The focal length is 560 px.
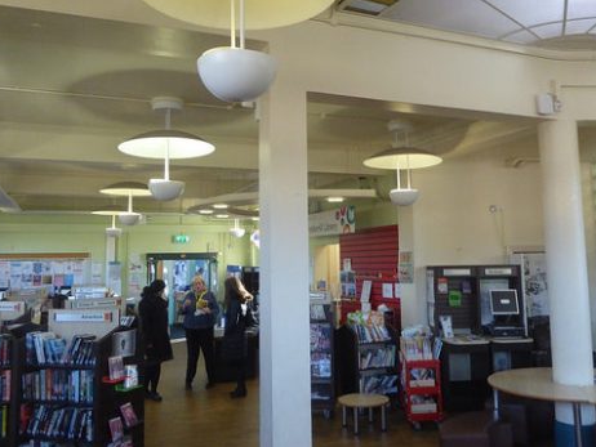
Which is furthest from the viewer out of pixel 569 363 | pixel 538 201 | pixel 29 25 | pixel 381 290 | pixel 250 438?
pixel 381 290

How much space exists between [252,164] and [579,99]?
4.50 meters

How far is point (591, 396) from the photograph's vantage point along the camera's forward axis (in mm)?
4778

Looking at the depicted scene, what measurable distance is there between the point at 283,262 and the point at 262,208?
0.42 metres

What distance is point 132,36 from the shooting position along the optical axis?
12.0 feet

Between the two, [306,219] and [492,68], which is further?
[492,68]

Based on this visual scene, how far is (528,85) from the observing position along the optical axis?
5.01 metres

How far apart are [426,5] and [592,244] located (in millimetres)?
4969

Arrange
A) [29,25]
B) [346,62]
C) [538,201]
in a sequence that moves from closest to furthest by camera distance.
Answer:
1. [29,25]
2. [346,62]
3. [538,201]

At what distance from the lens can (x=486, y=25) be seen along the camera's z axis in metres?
4.39

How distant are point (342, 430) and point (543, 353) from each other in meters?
2.78

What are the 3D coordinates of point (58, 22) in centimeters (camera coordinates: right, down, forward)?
(-148, -124, 343)

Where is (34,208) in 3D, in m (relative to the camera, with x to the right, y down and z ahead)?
(-6.68, -0.41, 14.33)

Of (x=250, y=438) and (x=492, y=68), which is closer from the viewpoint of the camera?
(x=492, y=68)

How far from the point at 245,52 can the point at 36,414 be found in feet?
13.9

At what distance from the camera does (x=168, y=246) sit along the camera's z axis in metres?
16.6

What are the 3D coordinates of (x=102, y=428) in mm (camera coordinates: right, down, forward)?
(-1646, 1727, 4852)

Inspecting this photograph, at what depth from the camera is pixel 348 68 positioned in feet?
13.6

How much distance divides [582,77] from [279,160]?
3.36 meters

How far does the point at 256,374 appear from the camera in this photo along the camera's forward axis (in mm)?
9668

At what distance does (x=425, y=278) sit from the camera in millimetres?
7844

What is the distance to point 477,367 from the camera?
7.17 m
